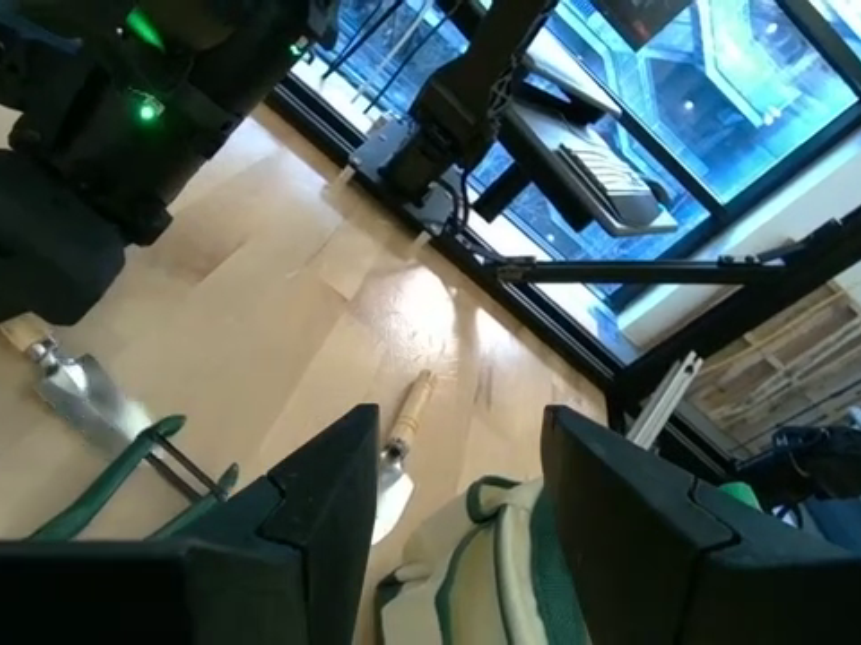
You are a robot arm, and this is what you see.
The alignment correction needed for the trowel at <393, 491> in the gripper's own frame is 1.9 centimeters to the left and 17.5 centimeters down.
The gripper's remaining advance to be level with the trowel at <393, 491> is 22.5 centimeters.
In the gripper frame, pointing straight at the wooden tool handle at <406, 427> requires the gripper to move down.
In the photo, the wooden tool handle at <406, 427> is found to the left of the gripper.
